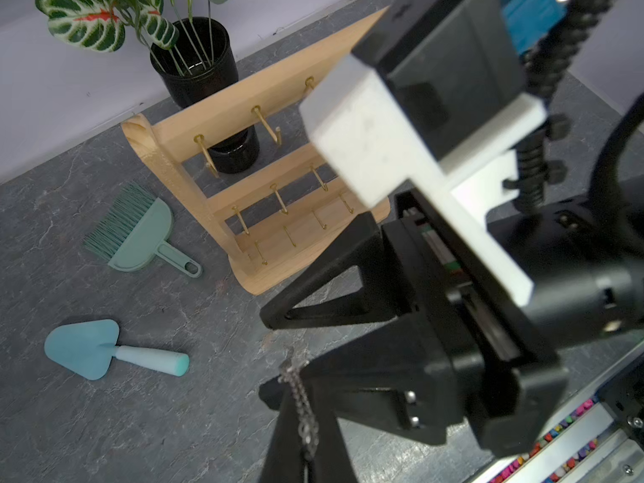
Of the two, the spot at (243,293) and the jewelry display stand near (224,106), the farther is the spot at (243,293).
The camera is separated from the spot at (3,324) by 384 mm.
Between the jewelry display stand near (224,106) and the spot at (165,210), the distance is 330 mm.
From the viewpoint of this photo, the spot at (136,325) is 387 mm away.
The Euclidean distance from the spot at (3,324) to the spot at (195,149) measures 475 mm.
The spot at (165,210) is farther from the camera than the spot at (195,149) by 260 mm.
